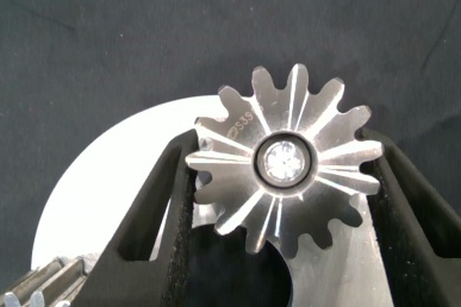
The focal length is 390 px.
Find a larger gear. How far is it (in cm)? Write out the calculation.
Position in the image: (281, 155)
Opposite edges: (217, 207), (364, 106)
Size in the image = √((364 − 217)² + (207 − 106)²) = 178 px
Real size ≈ 4.7 cm
Distance = focal length × real size / size in the image = 390 × 4.7 / 178 = 10.3 cm
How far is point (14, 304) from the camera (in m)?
0.11
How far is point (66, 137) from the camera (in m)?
0.14
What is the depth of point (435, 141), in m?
0.13
